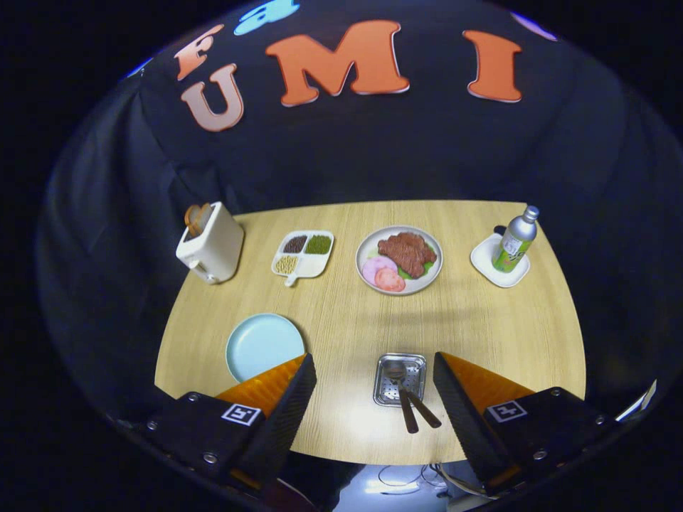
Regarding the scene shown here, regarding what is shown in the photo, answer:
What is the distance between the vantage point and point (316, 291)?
1.735 feet

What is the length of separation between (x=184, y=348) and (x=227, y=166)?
66.7cm

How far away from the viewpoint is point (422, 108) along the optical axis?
431mm

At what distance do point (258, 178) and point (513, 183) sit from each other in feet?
2.687

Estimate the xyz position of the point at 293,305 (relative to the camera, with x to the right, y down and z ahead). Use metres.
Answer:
(-0.112, 0.128, 0.516)

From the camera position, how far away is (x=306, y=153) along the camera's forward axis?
2.012 ft

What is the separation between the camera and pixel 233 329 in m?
0.506

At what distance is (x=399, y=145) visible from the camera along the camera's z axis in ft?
1.778

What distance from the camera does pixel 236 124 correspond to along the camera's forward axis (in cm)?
53.4

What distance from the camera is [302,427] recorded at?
1.039ft

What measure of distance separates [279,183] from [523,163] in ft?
2.521

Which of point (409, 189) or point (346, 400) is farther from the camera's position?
point (409, 189)

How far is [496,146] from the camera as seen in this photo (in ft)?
1.511

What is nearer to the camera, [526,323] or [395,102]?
[526,323]

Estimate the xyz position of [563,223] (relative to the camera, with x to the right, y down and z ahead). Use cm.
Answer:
(80.8, -15.5, 55.9)

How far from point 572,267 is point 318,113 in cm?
110.6

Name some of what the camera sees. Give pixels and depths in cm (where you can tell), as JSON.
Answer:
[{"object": "desk", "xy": [353, 320], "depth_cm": 45.5}, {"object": "wire cutlery holder", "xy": [399, 379]}, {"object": "blue plate", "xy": [264, 344], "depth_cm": 45.3}]

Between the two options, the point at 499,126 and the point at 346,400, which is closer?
the point at 346,400
